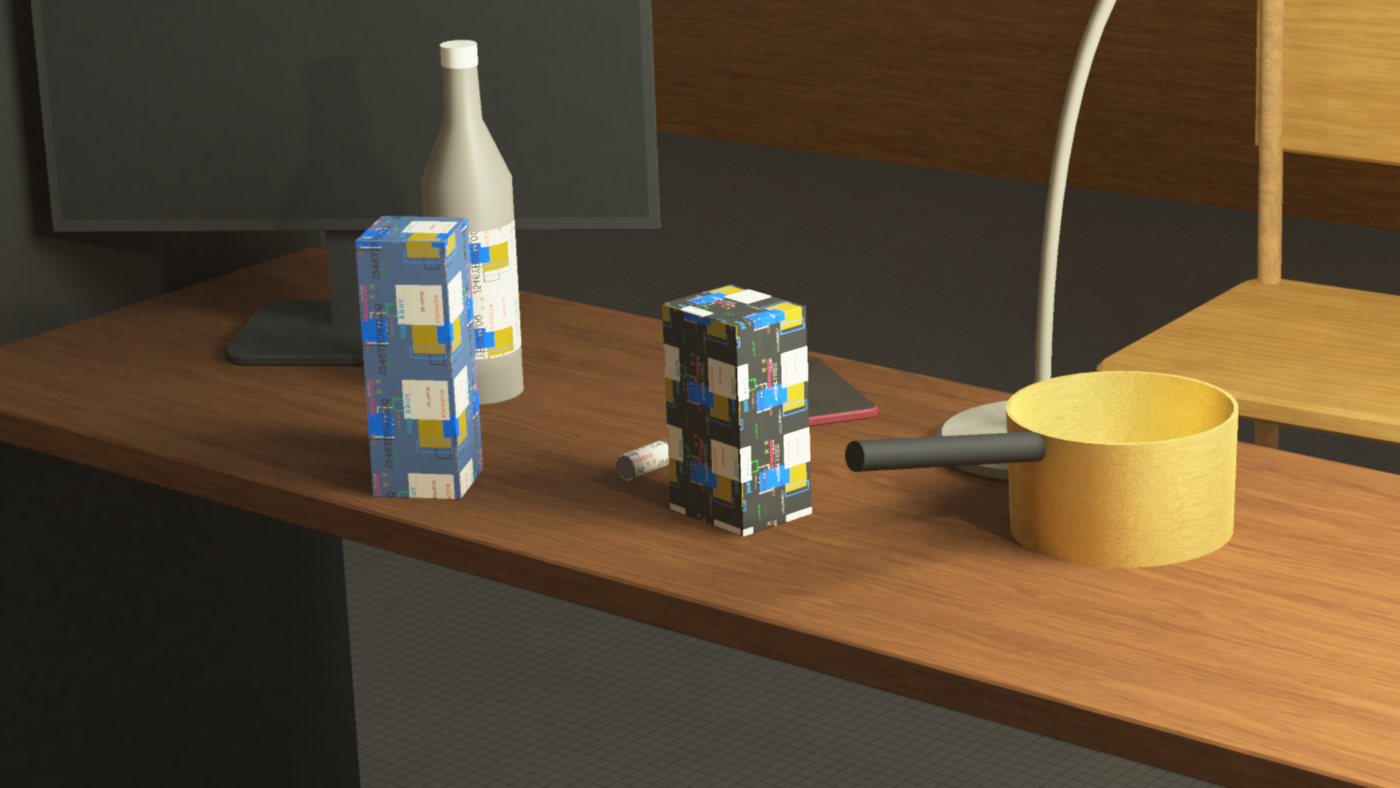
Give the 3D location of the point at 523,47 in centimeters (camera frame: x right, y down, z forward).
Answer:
(-15.3, -30.1, 299.0)

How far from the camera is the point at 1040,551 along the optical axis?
252.1 cm

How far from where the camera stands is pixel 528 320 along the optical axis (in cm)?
312.9

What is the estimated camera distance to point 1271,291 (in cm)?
406.5

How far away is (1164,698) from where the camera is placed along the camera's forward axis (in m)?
2.265

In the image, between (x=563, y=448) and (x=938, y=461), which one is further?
(x=563, y=448)

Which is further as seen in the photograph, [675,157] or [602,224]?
[675,157]

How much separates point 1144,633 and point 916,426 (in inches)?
18.69

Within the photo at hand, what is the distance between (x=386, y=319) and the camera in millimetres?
2644

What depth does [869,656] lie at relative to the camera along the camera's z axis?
7.766 ft

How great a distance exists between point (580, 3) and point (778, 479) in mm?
578

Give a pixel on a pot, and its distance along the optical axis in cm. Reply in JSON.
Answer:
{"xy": [1100, 480], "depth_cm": 247.2}

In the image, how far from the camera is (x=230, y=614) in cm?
339.5

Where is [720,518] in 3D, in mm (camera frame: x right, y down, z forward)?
(15, 94, 2595)

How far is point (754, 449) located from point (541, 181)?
0.544 meters

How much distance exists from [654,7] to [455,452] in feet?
13.694

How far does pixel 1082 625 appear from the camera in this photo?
2389 millimetres

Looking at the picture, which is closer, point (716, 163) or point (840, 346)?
point (840, 346)

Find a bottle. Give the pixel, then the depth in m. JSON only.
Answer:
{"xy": [487, 203], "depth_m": 2.853}
